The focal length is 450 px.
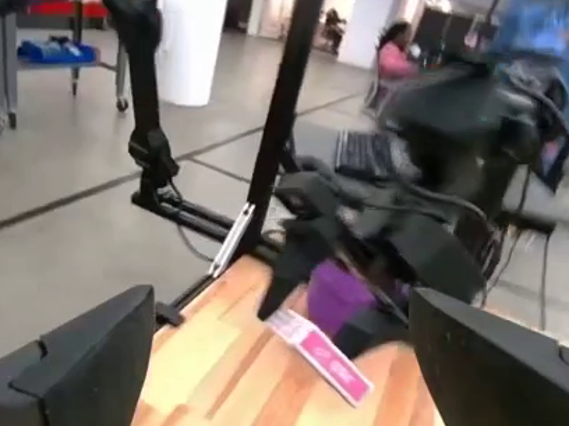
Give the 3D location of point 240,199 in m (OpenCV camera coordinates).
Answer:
(-0.297, -0.087, 3.005)

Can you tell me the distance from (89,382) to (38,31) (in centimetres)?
455.7

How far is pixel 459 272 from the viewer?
0.312m

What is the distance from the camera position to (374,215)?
0.354 meters

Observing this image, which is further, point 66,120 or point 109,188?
point 66,120

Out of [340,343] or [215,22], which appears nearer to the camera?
[340,343]

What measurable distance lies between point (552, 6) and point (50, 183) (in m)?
2.548

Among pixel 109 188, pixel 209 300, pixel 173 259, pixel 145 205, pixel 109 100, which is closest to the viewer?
pixel 209 300

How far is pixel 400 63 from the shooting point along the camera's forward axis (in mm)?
3868

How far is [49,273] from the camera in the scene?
190.8 centimetres

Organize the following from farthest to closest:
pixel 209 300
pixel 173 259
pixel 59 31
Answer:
pixel 59 31
pixel 173 259
pixel 209 300

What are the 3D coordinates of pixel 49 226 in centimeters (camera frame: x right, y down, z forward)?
(-121.1, 6.7, 223.3)

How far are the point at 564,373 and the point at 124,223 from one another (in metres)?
2.559

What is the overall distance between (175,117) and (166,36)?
0.748 metres

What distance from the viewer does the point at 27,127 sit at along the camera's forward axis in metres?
3.256

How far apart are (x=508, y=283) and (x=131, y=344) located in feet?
10.823

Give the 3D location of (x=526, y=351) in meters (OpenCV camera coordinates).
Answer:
(0.039, 0.022, 0.076)

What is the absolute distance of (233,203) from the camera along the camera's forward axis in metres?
2.934

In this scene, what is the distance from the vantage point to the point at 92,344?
7.1cm

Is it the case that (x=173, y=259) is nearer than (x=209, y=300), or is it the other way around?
(x=209, y=300)

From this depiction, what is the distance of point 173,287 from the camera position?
6.754 ft

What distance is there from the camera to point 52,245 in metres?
2.098

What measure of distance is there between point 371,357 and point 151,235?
1894 mm
